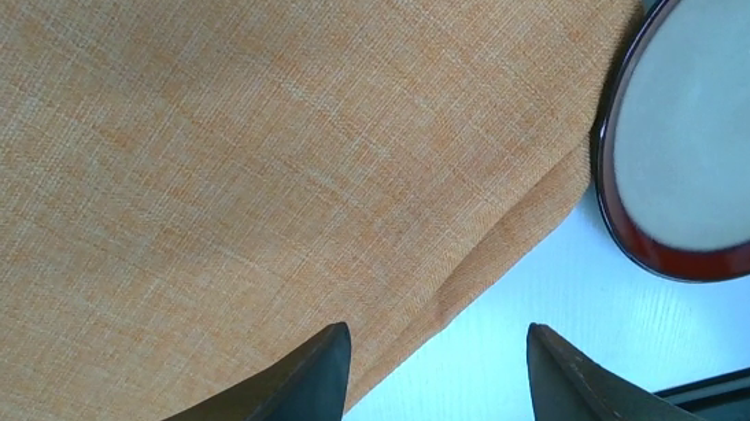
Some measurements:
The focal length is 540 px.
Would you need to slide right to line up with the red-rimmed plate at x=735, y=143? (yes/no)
Yes
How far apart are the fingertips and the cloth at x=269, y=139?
The fingertips are 5.2 inches from the cloth.
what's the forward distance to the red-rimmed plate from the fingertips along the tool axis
6.6 inches in the pointing direction.
